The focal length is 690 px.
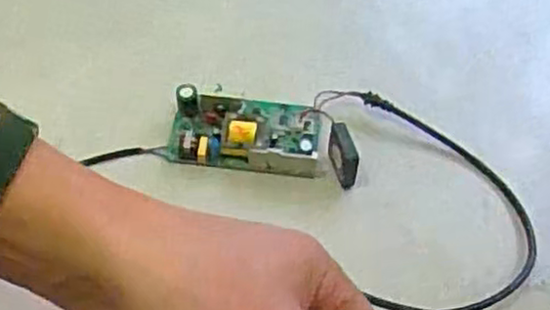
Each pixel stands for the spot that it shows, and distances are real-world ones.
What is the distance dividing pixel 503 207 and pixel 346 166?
132 mm

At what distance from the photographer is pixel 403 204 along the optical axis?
22.31 inches

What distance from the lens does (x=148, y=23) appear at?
0.716 meters

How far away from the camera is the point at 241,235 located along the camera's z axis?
273mm

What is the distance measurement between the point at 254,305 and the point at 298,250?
39 millimetres

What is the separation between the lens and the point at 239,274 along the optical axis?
261mm

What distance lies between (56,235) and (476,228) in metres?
0.391

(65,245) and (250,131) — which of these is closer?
(65,245)

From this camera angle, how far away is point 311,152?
0.552 metres

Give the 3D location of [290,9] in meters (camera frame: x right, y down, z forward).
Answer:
(0.016, -0.151, 0.719)

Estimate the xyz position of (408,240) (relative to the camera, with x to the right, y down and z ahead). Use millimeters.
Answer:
(105, 67, 553)

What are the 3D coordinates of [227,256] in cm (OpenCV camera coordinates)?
(-1.8, 3.8, 26.2)

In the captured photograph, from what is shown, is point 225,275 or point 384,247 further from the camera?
point 384,247

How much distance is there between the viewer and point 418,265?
54.2 cm

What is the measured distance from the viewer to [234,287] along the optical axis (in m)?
0.257

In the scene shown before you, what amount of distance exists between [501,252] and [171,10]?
1.301 feet

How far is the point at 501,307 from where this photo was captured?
0.515 metres

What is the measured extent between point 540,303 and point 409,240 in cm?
10.3

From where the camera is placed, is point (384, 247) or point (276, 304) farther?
point (384, 247)

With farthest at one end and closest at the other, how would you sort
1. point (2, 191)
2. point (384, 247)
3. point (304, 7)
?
point (304, 7)
point (384, 247)
point (2, 191)

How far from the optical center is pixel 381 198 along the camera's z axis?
1.862ft

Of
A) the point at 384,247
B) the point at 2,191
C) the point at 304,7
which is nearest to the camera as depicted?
the point at 2,191

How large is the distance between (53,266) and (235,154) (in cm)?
31.5
